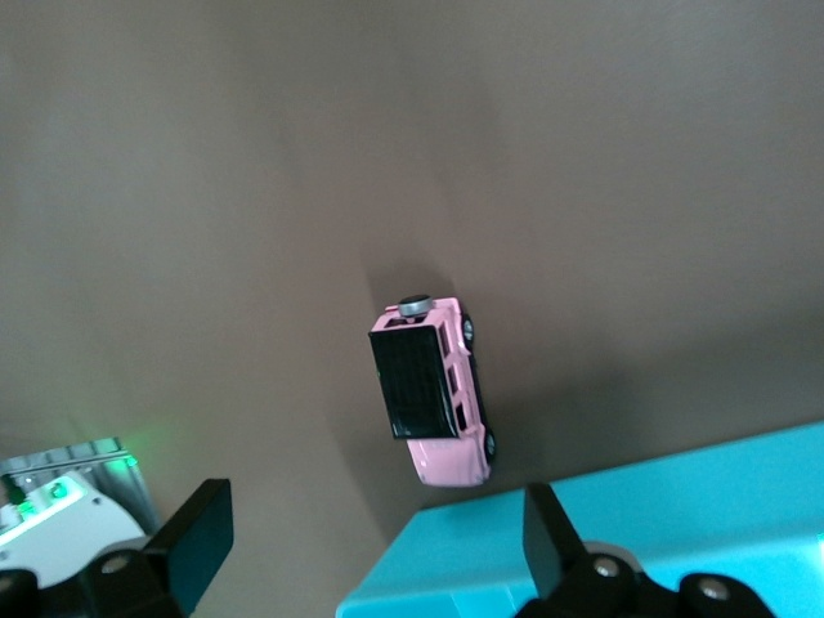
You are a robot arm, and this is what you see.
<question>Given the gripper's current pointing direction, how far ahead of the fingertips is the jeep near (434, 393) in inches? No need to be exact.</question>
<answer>5 inches</answer>
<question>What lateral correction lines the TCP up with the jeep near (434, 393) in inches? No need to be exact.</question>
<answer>1 inch right</answer>
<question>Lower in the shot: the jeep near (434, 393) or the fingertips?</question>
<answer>the fingertips</answer>
